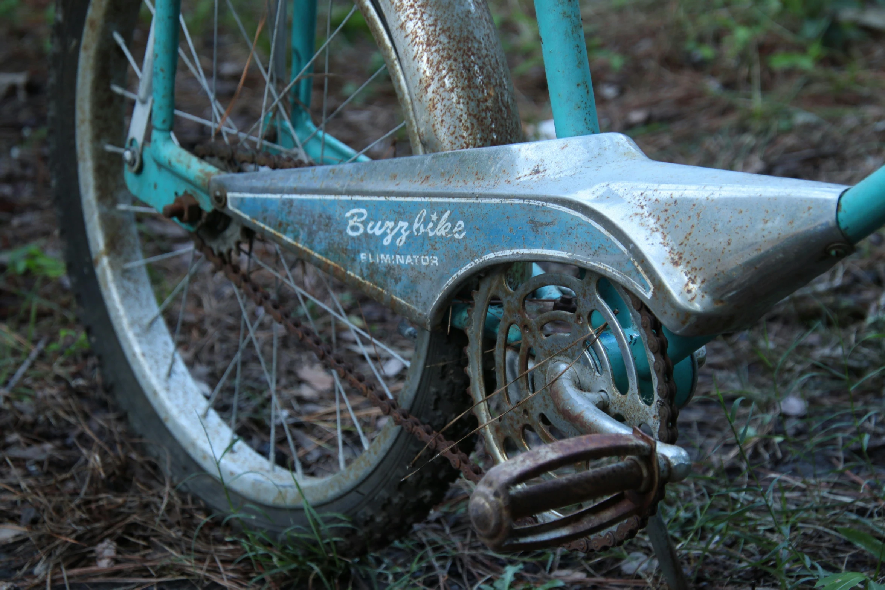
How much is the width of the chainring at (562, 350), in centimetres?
16.1 centimetres
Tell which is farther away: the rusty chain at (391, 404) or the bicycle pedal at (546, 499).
the rusty chain
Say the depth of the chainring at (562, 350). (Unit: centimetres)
67.7 centimetres
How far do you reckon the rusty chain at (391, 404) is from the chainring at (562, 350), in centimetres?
13.8 centimetres
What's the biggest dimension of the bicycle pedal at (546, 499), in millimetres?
98 millimetres
